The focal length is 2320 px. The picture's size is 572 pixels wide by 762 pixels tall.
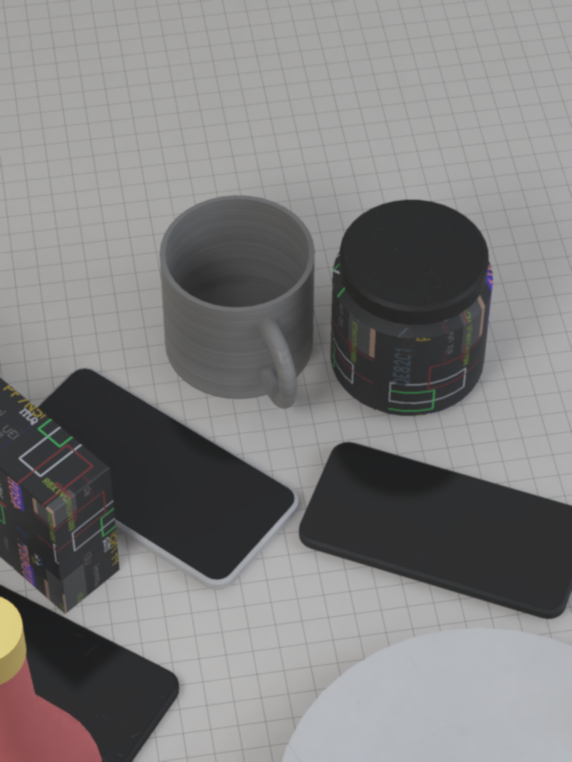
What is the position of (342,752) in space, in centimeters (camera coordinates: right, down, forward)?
(2.8, 18.4, 114.6)

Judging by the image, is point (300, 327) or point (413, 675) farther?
point (300, 327)

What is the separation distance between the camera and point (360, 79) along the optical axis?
4.773 feet

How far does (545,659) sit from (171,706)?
19.1 centimetres

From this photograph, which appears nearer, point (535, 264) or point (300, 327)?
point (300, 327)

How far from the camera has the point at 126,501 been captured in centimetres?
124.4

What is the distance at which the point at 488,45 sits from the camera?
4.836 ft

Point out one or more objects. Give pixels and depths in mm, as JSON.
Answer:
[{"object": "jar", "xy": [410, 307], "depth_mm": 1217}, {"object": "phone", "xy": [442, 529], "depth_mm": 1233}]

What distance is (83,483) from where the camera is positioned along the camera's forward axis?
1.147 meters

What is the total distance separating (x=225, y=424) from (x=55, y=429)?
5.69 inches

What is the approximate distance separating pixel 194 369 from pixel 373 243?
127 millimetres

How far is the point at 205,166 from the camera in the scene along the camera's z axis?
4.621 ft

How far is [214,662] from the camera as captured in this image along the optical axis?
1.192 meters

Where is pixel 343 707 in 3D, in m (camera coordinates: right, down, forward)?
(0.029, 0.163, 1.157)

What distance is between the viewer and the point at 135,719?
116.1 cm

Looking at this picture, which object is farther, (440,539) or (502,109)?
(502,109)

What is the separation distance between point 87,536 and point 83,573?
0.092 feet

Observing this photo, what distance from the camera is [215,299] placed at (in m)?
1.338
